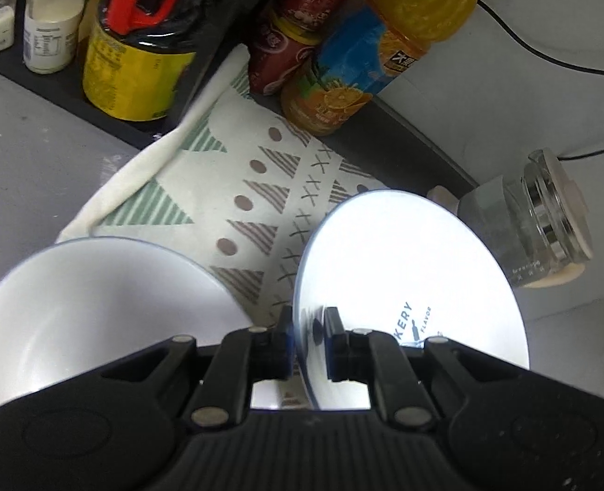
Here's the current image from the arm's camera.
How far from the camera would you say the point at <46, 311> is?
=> 179 mm
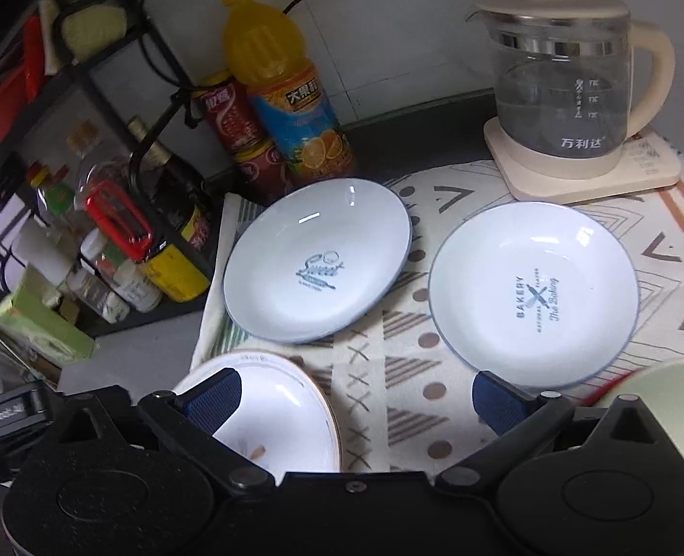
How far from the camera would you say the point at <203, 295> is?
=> 401 mm
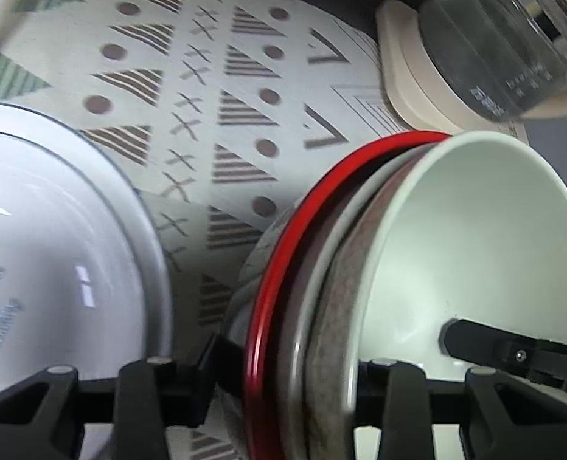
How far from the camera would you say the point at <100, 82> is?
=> 275 mm
